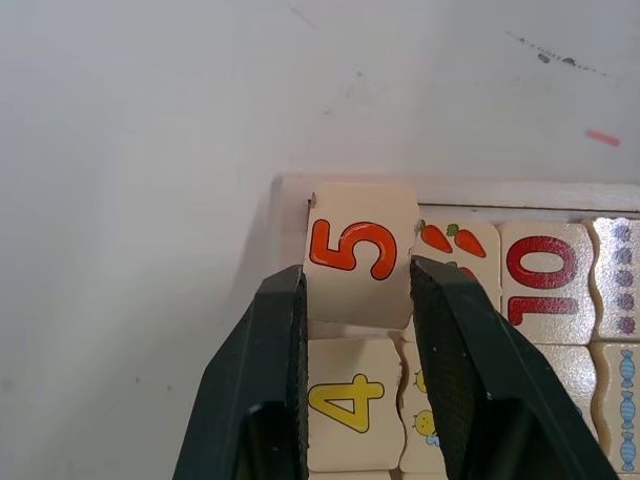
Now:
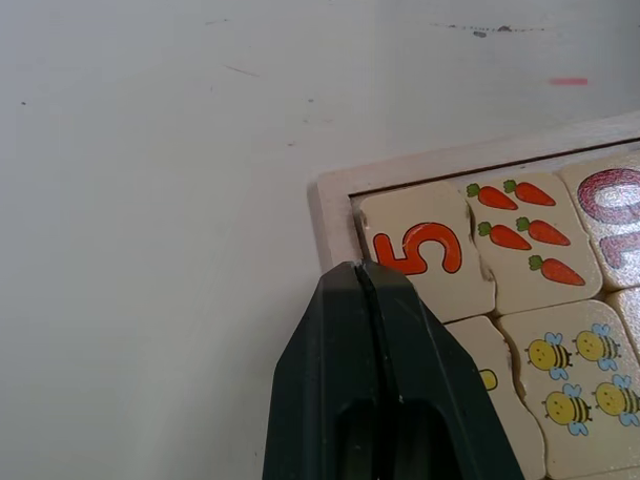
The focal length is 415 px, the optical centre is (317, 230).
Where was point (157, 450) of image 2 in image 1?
[135, 350]
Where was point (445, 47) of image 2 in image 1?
[503, 63]
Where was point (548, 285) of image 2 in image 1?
hidden
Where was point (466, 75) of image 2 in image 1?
[510, 100]
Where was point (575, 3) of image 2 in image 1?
out of view
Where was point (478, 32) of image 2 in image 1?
[543, 55]
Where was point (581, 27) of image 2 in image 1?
out of view
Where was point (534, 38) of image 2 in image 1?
[593, 83]
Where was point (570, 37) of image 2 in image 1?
[628, 94]
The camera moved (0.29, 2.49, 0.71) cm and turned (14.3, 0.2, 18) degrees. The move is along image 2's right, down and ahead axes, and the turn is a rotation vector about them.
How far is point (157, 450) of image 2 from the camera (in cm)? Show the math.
Same point in image 1: (135, 350)
Lens distortion: small
With the camera's turn undone = (135, 350) rotated by (-14.3, -0.2, -18) degrees = (179, 533)
Disparity in y = 533 - 450 = 83 px
Pixels from centre = 533 - 230 = 303 px
Depth = (focal length * move down - pixels from centre * move ahead) / disparity = (415 * 2.49 - 303 * 0.71) / 83 = (1033.35 - 215.13) / 83 = 818.22 / 83 = 9.9 cm
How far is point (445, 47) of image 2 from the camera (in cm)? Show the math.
Same point in image 1: (503, 63)
Lens distortion: small
With the camera's turn undone = (503, 63) rotated by (-14.3, -0.2, -18) degrees = (446, 129)
Disparity in y = 129 - 47 = 82 px
Pixels from centre = 129 - 230 = -101 px
Depth = (focal length * move down - pixels from centre * move ahead) / disparity = (415 * 2.49 - (-101) * 0.71) / 82 = (1033.35 - (-71.71)) / 82 = 1105.06 / 82 = 13.5 cm
